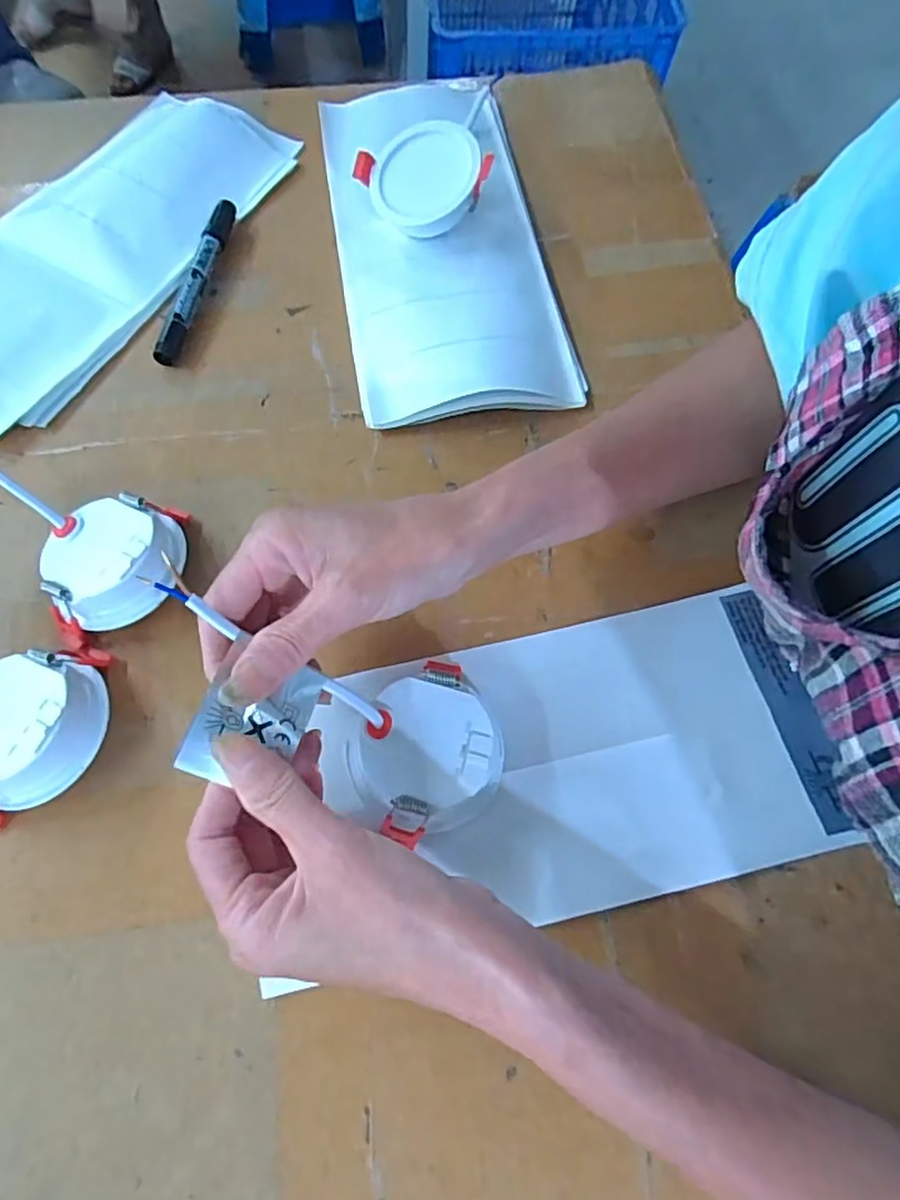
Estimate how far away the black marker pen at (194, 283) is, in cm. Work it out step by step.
Edges: (229, 201), (161, 365)
Actual span across the line of sight ≈ 11.5 cm
Span in pixels = √((229 - 161)² + (365 - 201)²) = 178 px
Focal length ≈ 670 px
Depth = focal length × actual span / span in pixels = 670 × 11.5 / 178 = 43.3 cm
